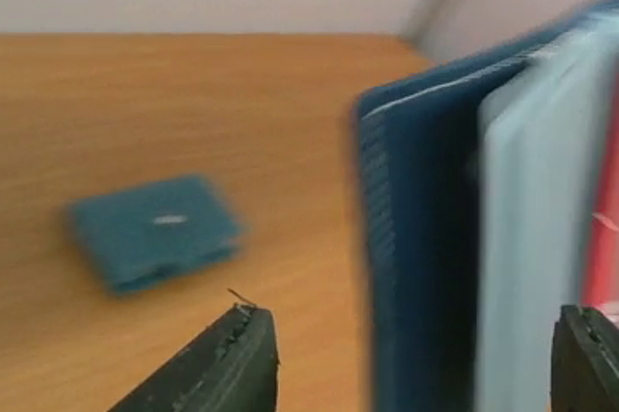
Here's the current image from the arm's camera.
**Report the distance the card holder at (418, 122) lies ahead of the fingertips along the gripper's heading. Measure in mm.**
50 mm

